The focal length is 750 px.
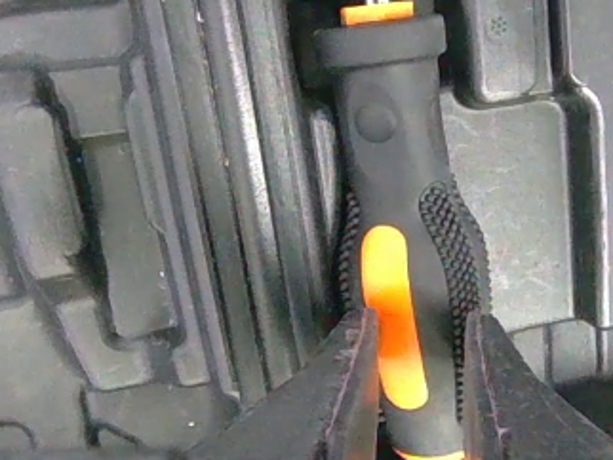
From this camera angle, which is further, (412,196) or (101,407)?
(101,407)

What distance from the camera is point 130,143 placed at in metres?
0.149

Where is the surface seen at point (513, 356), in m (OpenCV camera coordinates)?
(0.033, 0.020, 0.114)

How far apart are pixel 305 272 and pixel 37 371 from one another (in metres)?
0.067

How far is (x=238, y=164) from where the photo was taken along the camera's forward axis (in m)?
0.143

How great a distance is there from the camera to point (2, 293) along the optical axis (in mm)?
162

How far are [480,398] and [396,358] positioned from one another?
0.051m

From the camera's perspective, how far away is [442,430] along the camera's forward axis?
0.155 metres

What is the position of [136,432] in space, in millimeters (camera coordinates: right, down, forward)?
(-37, 45, 170)

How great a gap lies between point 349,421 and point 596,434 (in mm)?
30

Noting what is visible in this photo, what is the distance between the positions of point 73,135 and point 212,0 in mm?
36

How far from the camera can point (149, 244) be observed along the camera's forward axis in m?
0.153

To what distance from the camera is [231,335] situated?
0.145 meters

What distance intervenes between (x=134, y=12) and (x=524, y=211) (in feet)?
0.293

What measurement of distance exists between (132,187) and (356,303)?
49 mm

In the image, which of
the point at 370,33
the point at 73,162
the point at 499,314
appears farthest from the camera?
the point at 499,314

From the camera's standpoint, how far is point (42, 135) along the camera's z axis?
0.140 metres

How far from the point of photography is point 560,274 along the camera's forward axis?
169mm

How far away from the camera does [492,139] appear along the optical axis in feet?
0.517

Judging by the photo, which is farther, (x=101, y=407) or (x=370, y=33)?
(x=101, y=407)

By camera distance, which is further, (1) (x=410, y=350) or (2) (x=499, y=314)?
(2) (x=499, y=314)

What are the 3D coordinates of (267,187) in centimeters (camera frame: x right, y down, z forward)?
(-0.7, -0.8, 14.2)

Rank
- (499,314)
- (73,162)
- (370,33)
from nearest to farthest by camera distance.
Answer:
(370,33)
(73,162)
(499,314)
